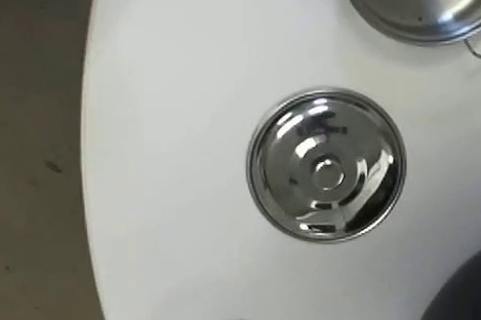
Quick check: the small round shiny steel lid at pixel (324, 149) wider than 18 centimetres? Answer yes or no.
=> No
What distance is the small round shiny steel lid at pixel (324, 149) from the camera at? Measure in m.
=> 0.446 metres
